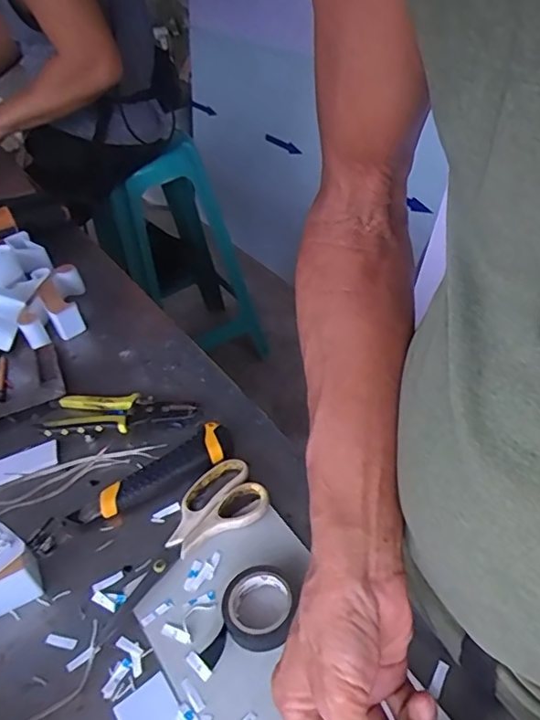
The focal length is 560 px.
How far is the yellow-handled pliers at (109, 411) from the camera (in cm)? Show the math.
Edge pixels: (40, 417), (196, 414)
True size across the line of sight ≈ 17.0 cm
Size in pixels = √((196 - 40)² + (417 - 414)²) = 156 px
Distance = focal length · true size / size in pixels = 560 · 17.0 / 156 = 61.0 cm
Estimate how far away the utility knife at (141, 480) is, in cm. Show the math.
Edge pixels: (77, 524), (226, 428)
True size across the line of sight ≈ 17.1 cm
Size in pixels = √((226 - 77)² + (524 - 428)²) = 177 px
Distance = focal length · true size / size in pixels = 560 · 17.1 / 177 = 54.1 cm
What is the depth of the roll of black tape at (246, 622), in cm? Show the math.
Edge pixels: (250, 568), (213, 666)
True size across the line of sight ≈ 8.0 cm
Size in pixels = √((250 - 213)² + (666 - 568)²) = 105 px
Distance = focal length · true size / size in pixels = 560 · 8.0 / 105 = 42.7 cm
